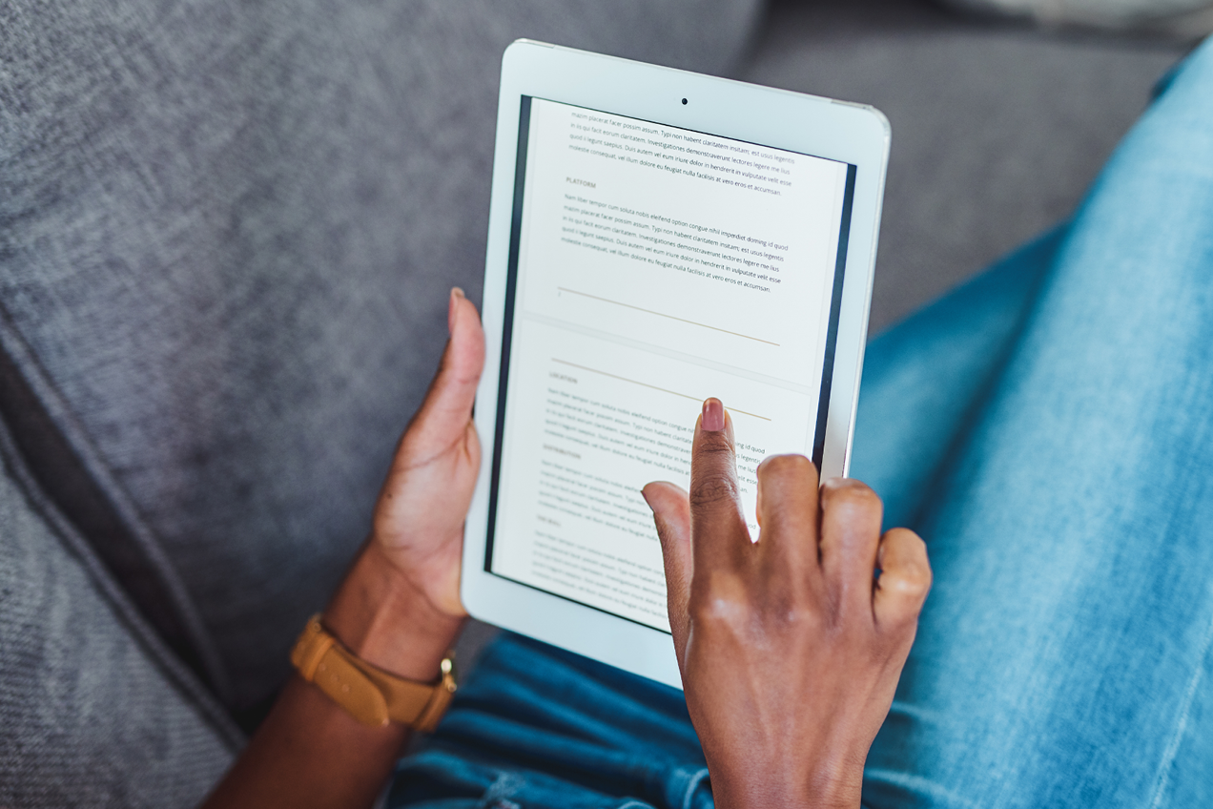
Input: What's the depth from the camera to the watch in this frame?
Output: 42.7 centimeters or so.
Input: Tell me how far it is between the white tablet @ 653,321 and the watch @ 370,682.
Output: I get 21.9 centimeters.
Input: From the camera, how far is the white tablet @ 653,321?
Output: Around 35.4 centimeters.
